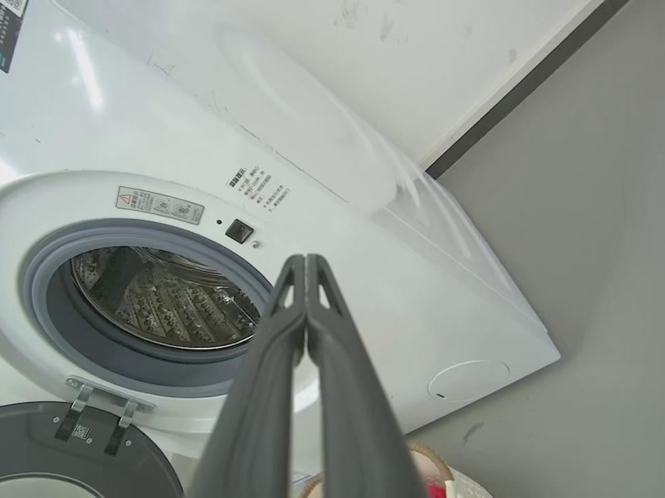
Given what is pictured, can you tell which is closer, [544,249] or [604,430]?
[604,430]

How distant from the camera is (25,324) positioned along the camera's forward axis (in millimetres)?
416

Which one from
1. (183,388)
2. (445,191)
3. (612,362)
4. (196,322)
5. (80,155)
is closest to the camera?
(80,155)

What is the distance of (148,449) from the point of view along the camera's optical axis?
0.520 m

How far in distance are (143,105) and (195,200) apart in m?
0.098

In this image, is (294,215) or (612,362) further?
(612,362)

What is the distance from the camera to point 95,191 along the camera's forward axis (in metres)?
0.306

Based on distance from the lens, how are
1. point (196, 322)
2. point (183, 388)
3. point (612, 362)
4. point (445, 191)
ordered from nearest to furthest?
1. point (612, 362)
2. point (183, 388)
3. point (196, 322)
4. point (445, 191)

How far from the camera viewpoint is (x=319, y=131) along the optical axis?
0.422 metres

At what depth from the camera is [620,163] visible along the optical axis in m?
0.590

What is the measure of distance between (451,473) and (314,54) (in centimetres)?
80.3

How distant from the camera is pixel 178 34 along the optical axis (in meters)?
0.312

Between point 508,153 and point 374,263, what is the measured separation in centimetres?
62.0

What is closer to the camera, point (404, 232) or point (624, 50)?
point (404, 232)

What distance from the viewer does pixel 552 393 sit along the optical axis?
1.634ft

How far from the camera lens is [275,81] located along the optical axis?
1.451 feet

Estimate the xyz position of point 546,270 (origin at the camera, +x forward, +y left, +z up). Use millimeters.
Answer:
(601, -357, -35)

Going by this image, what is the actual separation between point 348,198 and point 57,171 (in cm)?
26.0

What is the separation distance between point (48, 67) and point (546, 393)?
672 millimetres

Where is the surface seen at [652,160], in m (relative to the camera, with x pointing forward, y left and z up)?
(0.551, -0.493, 0.138)

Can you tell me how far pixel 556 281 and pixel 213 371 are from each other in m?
0.576

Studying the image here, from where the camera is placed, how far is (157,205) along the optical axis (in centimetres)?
32.0

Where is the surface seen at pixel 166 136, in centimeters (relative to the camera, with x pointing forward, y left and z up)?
(26.1, 13.3, 9.0)
